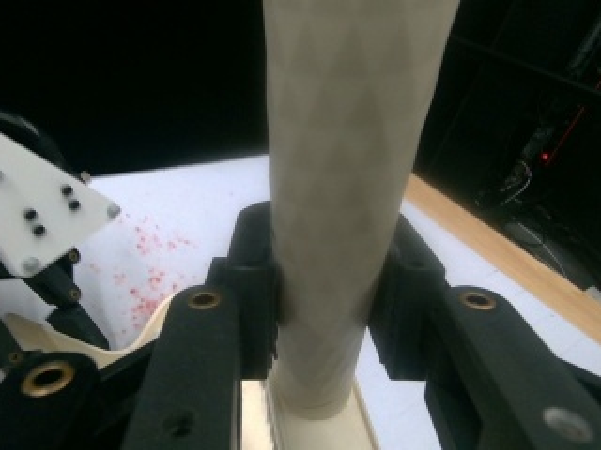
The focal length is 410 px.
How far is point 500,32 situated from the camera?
131.4 cm

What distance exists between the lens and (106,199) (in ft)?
0.61

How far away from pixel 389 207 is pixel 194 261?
0.29 m

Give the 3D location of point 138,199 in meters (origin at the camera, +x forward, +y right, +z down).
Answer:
(0.393, -0.159, -0.025)

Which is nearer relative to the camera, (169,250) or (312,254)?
(312,254)

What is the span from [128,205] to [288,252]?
34.5 centimetres

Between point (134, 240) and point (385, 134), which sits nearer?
point (385, 134)

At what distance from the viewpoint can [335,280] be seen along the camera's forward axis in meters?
0.08

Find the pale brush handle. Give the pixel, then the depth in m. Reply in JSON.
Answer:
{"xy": [348, 188], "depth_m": 0.066}

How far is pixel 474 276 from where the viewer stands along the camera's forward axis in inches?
15.91

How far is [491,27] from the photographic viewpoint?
4.284ft

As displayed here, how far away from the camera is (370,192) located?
0.222ft

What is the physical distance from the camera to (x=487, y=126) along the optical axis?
1376mm

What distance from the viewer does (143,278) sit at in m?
0.32

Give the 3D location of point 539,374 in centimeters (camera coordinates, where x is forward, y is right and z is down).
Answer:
(5.7, 3.3, 2.0)

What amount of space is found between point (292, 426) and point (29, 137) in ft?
0.54

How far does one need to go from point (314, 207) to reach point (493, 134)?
4.963 feet

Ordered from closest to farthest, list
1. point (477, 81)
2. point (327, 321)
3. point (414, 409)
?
point (327, 321)
point (414, 409)
point (477, 81)
